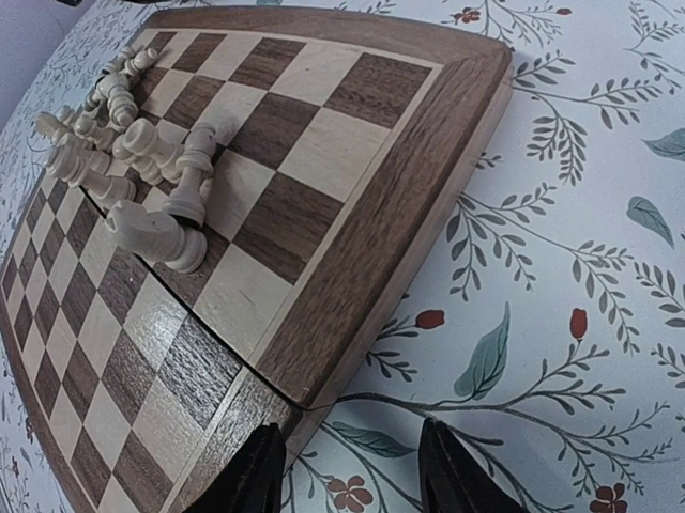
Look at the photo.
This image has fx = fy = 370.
Seen from the camera, of pixel (165, 73) and pixel (32, 168) the further one is pixel (32, 168).
Of the pair pixel (523, 220) and pixel (50, 75), the one farther out is pixel (50, 75).
The vector from pixel (572, 358) to pixel (523, 220) has a length of 4.9 cm.
Pixel (648, 125) sits 10.5 cm from the camera.
